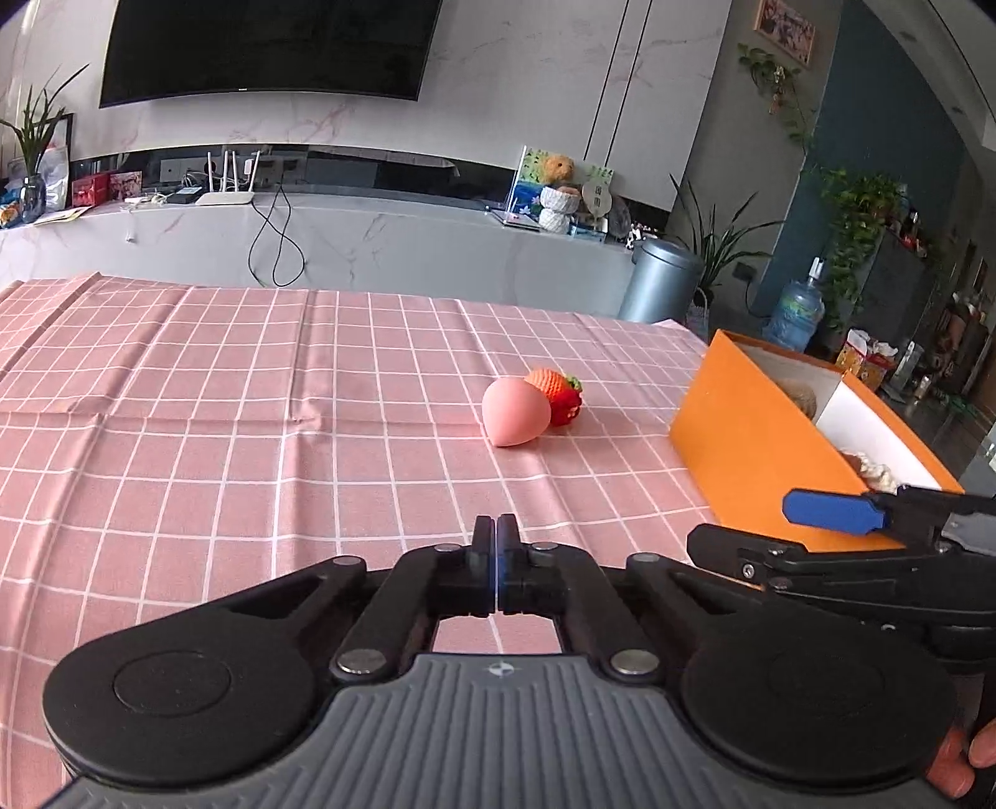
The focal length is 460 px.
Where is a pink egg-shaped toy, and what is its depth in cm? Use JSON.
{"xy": [516, 408], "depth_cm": 33.7}
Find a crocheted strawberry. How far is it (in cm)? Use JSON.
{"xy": [561, 391], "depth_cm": 37.9}
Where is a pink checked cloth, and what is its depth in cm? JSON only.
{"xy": [195, 445], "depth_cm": 27.6}
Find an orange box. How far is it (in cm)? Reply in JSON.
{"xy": [748, 447], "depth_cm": 31.4}
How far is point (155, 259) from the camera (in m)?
1.18
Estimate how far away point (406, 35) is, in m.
1.11
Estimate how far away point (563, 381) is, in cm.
38.6
